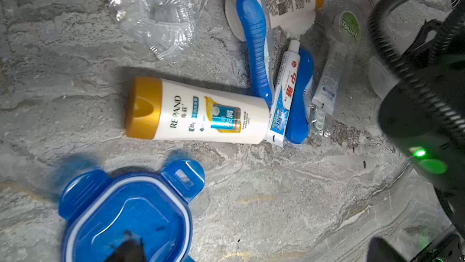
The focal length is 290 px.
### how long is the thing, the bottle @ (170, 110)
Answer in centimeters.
11.8 cm

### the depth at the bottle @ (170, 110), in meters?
0.214 m

